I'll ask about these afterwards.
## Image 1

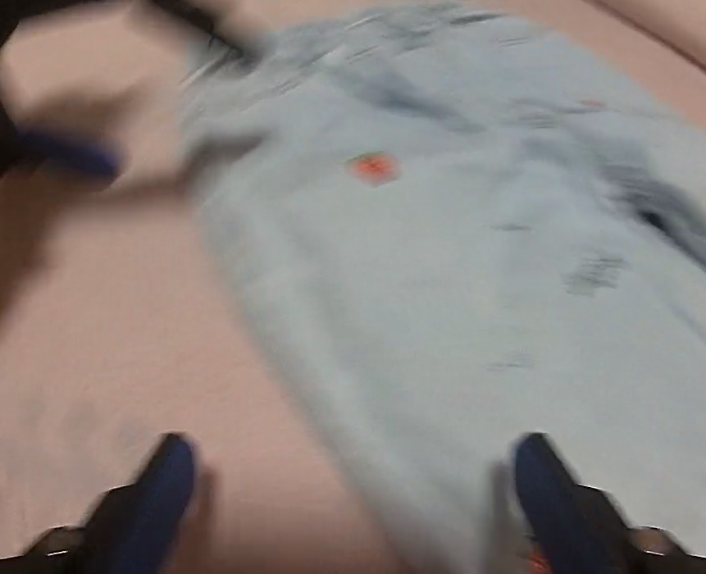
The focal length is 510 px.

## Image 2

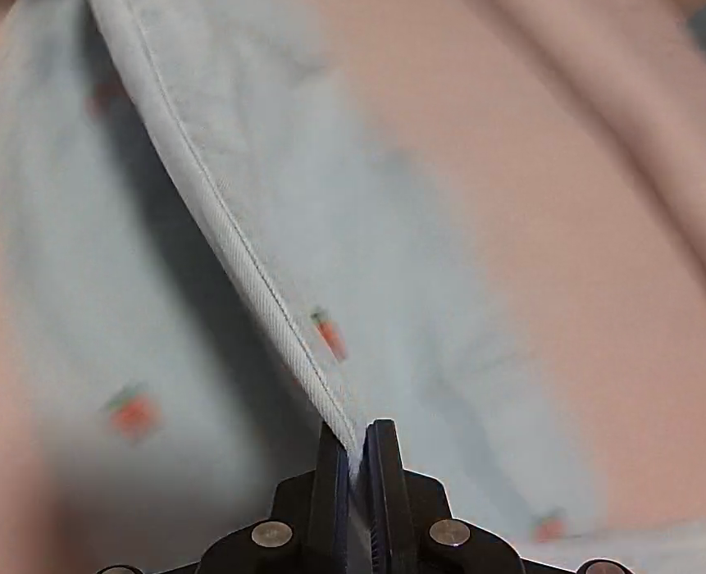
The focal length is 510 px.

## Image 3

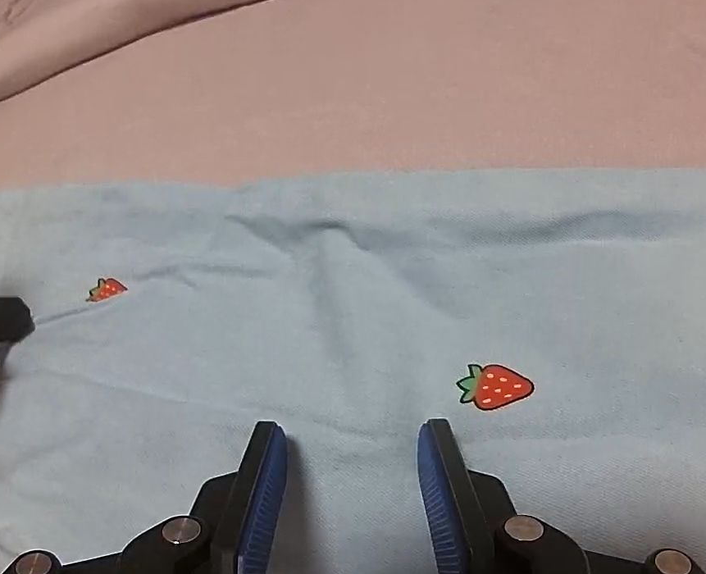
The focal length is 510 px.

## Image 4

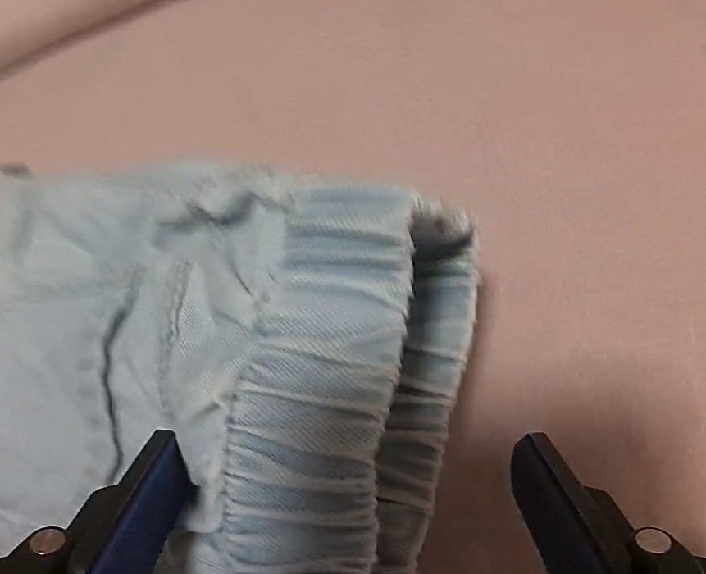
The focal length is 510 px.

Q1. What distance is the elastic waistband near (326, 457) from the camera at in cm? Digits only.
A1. 8.8

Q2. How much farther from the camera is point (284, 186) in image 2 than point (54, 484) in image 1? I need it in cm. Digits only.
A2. 12.2

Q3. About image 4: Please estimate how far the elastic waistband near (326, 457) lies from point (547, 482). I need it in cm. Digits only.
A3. 4.2

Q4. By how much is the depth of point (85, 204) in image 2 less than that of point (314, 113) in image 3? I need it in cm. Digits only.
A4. 5.6

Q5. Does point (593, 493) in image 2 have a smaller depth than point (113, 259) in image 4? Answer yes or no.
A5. No.

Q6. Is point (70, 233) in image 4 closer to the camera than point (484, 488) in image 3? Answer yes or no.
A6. No.

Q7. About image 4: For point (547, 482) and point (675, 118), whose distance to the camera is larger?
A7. point (675, 118)

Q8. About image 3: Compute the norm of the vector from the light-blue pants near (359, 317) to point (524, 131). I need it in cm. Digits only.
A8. 12.3

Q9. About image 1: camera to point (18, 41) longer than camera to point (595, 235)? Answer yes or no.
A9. Yes.

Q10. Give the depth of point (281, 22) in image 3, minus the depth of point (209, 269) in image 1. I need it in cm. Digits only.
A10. 22.1

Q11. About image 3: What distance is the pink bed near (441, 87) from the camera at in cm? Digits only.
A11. 25.7

